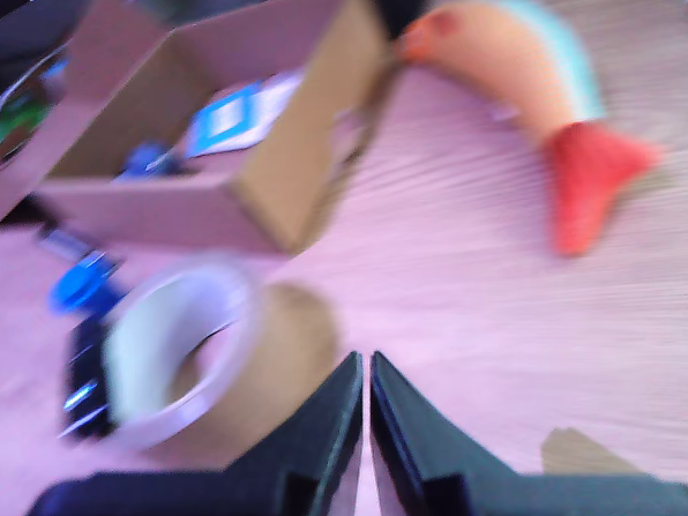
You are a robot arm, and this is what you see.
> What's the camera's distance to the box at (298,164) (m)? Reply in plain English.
The box at (298,164) lies at roughly 0.316 meters from the camera.
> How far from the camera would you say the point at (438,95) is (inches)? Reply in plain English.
The point at (438,95) appears at a camera distance of 14.6 inches.
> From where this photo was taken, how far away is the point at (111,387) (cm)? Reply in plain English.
The camera is separated from the point at (111,387) by 24.5 centimeters.
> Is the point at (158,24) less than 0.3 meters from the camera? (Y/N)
N
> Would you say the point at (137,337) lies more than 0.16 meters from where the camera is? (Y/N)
Y
